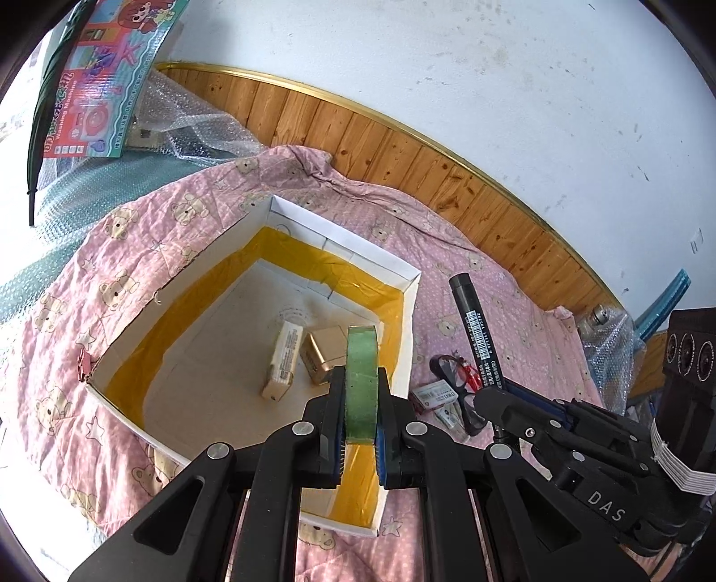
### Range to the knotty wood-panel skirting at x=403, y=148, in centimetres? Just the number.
58.9

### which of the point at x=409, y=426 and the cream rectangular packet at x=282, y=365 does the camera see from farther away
cream rectangular packet at x=282, y=365

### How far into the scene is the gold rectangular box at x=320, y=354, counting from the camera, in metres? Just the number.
0.302

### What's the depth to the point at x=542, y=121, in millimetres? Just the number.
445

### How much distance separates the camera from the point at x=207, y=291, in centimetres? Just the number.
27.4

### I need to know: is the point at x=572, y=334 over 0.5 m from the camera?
yep

